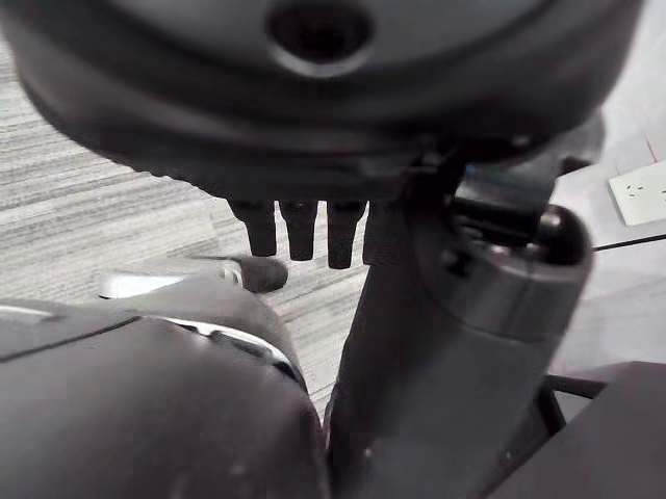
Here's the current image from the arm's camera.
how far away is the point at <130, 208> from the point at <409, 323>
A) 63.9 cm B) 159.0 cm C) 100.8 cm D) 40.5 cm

A)

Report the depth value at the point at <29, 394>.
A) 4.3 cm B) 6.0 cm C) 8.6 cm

C)

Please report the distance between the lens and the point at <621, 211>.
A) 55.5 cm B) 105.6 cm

A)

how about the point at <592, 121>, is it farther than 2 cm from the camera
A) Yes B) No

A)

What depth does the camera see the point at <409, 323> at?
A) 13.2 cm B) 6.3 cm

B)

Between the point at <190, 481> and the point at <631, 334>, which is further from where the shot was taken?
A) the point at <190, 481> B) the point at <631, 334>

B)

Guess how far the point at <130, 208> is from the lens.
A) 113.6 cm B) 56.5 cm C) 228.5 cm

B)

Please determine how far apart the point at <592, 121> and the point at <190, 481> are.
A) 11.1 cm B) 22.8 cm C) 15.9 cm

A)

